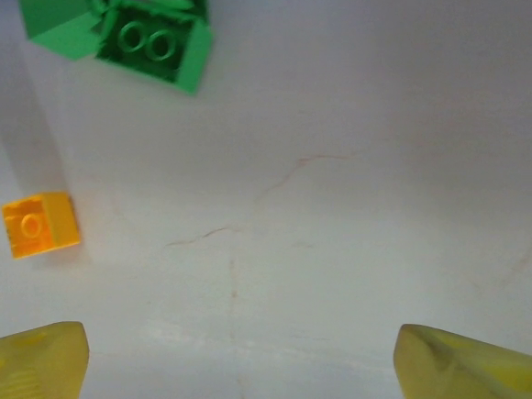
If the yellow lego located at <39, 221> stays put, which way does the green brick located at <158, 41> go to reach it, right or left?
left
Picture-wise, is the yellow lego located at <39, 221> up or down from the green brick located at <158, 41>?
down
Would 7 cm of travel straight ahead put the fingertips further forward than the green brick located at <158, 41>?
no
